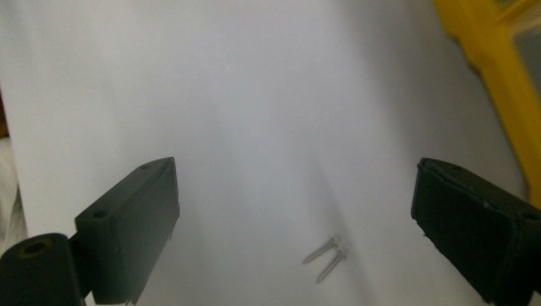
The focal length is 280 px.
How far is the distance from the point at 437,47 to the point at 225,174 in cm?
16.7

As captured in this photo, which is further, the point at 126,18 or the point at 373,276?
the point at 126,18

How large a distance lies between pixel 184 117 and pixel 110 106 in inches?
2.04

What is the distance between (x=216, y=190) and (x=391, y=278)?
4.83 inches

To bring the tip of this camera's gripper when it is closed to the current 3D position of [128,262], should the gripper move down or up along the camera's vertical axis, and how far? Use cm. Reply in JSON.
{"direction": "down", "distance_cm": 1.9}

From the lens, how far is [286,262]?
17.4 centimetres

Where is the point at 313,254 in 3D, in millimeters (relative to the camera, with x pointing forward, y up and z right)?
(174, -64, 27)

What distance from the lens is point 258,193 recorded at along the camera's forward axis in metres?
0.180

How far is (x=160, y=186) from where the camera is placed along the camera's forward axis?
3.25 inches

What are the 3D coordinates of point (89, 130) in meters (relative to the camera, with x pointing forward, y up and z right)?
(0.186, 0.015, -0.122)

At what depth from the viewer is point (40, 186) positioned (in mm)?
181

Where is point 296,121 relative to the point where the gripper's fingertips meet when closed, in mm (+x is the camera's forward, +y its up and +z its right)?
(73, 27, 9)

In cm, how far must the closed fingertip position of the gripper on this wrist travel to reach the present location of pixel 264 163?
7.1

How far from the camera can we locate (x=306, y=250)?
17.5 centimetres

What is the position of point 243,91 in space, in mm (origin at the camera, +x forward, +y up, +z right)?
(189, 42, -18)

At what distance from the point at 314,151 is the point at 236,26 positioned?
10.3 centimetres

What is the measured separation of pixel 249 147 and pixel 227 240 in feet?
0.201

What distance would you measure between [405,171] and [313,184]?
0.197 ft

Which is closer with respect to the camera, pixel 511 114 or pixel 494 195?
pixel 494 195

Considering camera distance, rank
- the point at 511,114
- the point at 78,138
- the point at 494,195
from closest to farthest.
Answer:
1. the point at 494,195
2. the point at 511,114
3. the point at 78,138

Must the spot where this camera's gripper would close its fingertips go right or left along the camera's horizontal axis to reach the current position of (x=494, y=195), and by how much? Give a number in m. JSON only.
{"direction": "right", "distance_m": 0.048}

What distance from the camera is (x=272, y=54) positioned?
0.628 feet

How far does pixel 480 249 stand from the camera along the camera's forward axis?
69mm

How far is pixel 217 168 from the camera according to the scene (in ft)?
0.597

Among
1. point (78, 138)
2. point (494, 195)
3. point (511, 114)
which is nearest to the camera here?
point (494, 195)

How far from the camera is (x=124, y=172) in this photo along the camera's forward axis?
0.182 m
